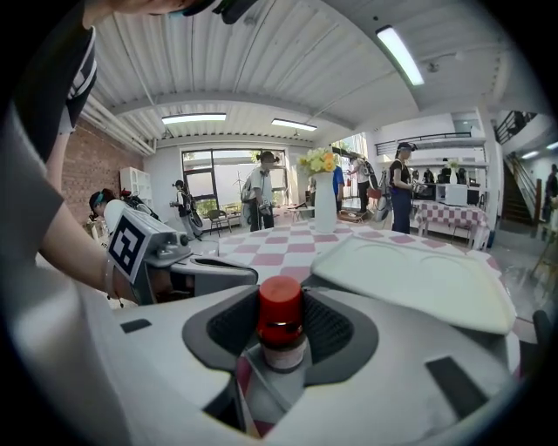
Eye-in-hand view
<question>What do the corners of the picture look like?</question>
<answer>They are dark, because the wide-angle lens leaves black edges around the curved view.</answer>
<question>Quick one: depth of the bottle at (281, 325)? Tell me briefly.</question>
<answer>0.3 feet.</answer>
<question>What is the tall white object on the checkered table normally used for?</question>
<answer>It is a vase, normally used for holding and displaying flowers.</answer>
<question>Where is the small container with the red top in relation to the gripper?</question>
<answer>It is between the gripper's two dark fingers.</answer>
